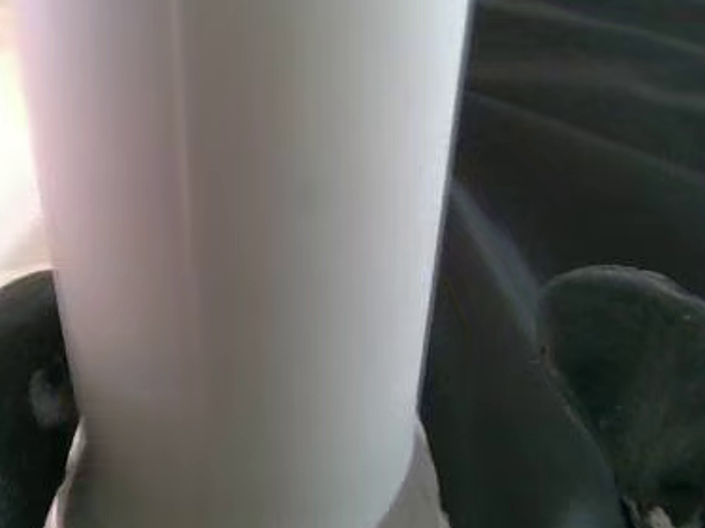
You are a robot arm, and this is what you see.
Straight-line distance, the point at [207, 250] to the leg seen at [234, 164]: 0.8 cm.
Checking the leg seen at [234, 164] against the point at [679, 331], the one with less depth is the leg seen at [234, 164].
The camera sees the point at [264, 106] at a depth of 5.6 cm.
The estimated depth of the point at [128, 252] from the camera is 6.2 cm.
